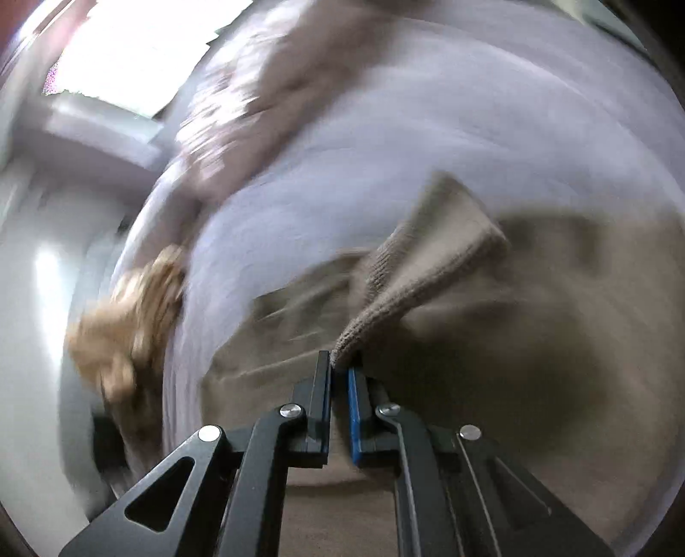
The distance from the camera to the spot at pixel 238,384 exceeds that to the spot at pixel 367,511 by 5.8 in.
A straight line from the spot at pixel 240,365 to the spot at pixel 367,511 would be 9.0 in long.
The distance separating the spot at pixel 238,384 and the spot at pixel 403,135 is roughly 13.3 in.
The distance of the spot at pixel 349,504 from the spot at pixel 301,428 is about 6.2 in.
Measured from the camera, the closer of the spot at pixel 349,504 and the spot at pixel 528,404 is the spot at pixel 528,404.
